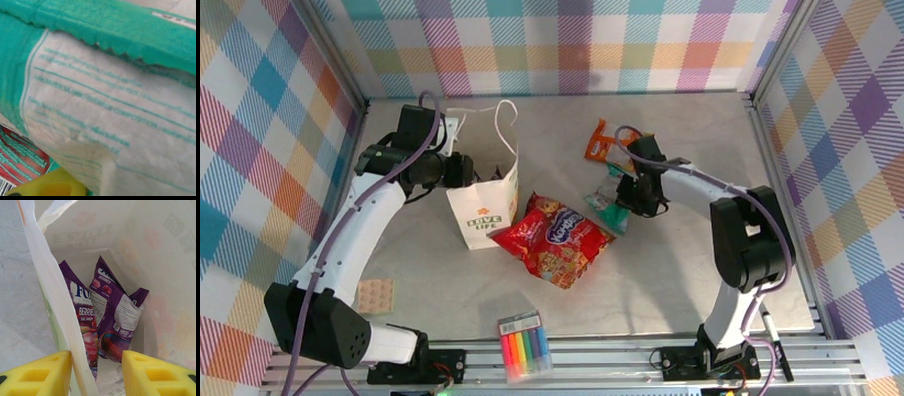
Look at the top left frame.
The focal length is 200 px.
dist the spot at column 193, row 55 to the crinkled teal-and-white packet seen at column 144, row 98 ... 1.6cm
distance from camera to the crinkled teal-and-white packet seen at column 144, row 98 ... 5.1cm
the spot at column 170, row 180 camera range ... 4.8cm
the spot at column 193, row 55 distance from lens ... 4.9cm
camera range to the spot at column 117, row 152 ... 5.2cm
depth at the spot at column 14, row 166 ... 12.0cm
